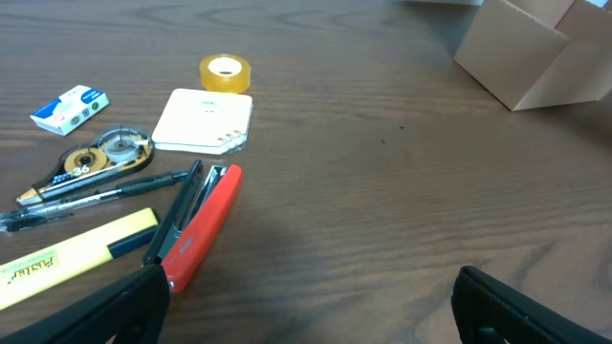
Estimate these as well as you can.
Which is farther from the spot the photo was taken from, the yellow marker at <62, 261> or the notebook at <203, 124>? the notebook
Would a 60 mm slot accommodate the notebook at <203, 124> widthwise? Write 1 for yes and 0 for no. 0
